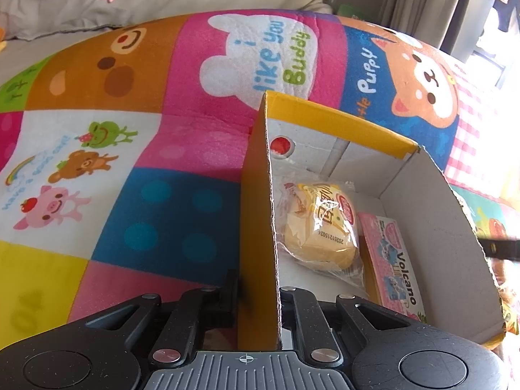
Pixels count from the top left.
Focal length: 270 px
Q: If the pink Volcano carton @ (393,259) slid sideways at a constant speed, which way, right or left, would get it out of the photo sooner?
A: Right
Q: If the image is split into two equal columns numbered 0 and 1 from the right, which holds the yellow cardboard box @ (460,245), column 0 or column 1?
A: Column 0
